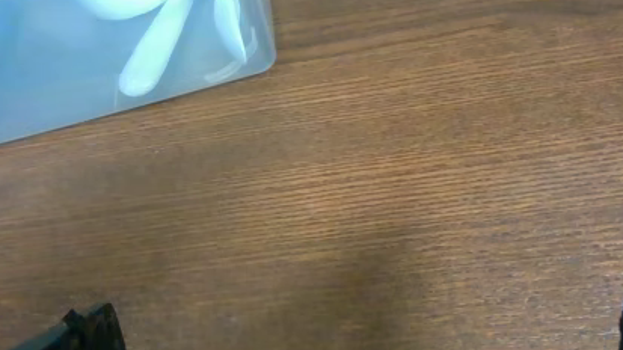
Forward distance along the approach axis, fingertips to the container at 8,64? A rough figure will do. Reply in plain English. It's 12 cm.
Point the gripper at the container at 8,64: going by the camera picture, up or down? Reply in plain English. Up in the wrist-cam view.
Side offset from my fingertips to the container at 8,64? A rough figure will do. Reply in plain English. 14 cm left.
